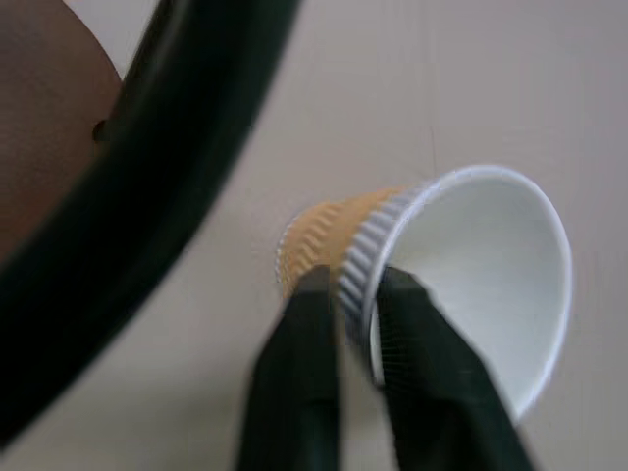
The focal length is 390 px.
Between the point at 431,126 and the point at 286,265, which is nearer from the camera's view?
the point at 286,265

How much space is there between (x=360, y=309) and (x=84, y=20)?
131 mm

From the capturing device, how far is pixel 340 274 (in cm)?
9.0

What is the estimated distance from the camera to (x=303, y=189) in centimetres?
18.1

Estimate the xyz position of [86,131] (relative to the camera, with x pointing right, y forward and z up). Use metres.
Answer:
(-0.075, 0.129, 0.035)

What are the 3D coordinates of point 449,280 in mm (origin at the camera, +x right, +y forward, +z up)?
(49, 134, -16)

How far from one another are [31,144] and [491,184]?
136 millimetres

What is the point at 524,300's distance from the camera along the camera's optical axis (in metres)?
0.12

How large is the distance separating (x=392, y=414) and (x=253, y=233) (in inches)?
4.20

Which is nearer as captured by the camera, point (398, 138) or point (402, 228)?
point (402, 228)

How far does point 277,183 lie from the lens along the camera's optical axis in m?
0.17

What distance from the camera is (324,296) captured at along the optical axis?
76 mm

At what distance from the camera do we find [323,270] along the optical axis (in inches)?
3.42

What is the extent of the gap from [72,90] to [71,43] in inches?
0.60

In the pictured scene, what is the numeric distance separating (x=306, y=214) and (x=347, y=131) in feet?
0.17

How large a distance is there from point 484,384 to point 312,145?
0.14 metres

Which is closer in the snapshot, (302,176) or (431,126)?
(302,176)

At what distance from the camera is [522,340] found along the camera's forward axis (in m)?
0.11

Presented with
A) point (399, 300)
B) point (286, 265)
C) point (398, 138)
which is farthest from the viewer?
point (398, 138)

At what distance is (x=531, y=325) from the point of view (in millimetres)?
115

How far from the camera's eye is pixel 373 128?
20.5 cm

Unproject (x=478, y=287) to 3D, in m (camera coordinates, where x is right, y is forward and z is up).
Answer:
(0.055, 0.126, -0.017)

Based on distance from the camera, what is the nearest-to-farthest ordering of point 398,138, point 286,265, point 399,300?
point 399,300 < point 286,265 < point 398,138
